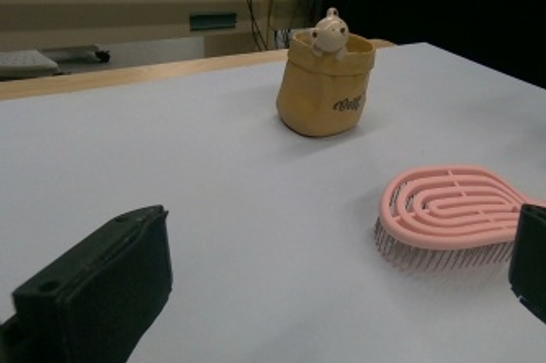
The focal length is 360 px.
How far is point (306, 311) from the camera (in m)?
0.186
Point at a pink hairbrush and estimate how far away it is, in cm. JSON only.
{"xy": [450, 206], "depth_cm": 22.2}
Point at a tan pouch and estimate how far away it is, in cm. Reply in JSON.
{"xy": [321, 102], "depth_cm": 30.6}
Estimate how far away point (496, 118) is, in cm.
42.9
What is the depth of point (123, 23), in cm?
127.9
